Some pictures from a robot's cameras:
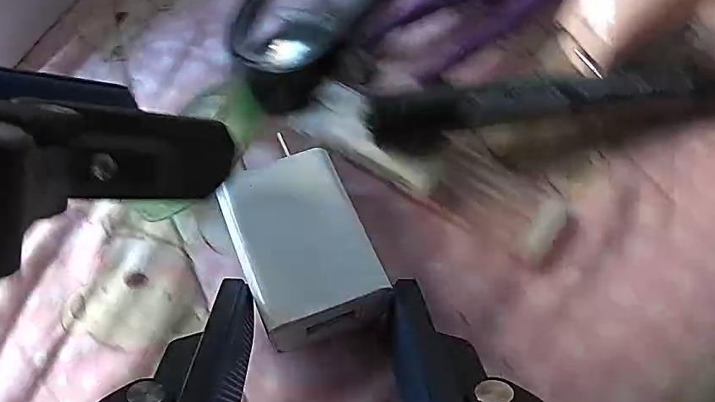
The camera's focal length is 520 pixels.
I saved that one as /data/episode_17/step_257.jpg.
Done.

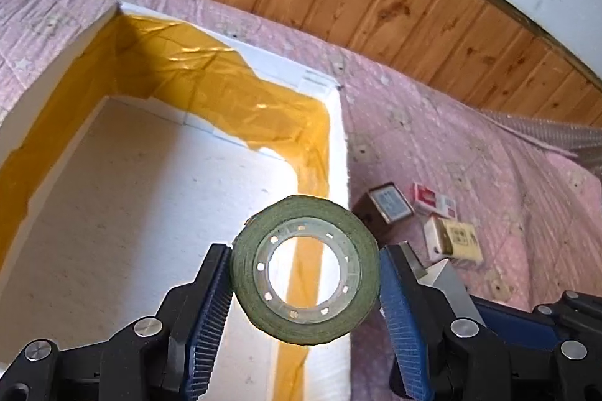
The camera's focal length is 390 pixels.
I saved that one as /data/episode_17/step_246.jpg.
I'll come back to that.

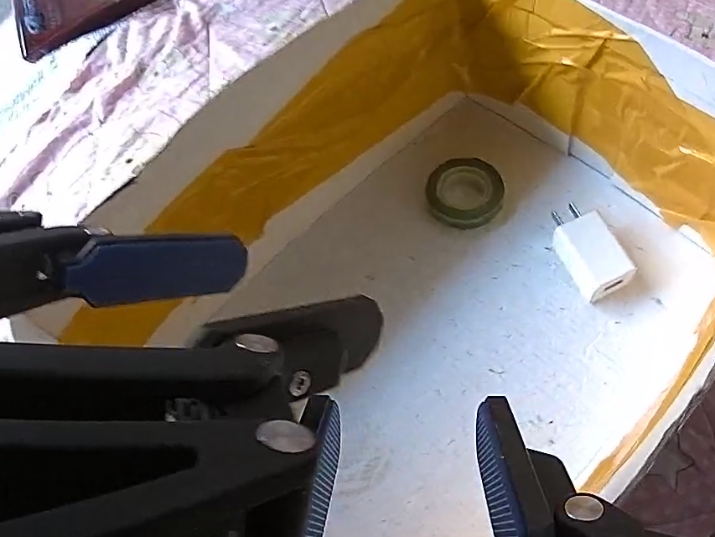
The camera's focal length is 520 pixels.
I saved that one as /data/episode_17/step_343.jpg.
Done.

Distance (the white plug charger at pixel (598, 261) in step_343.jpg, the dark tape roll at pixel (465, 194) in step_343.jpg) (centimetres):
9.3
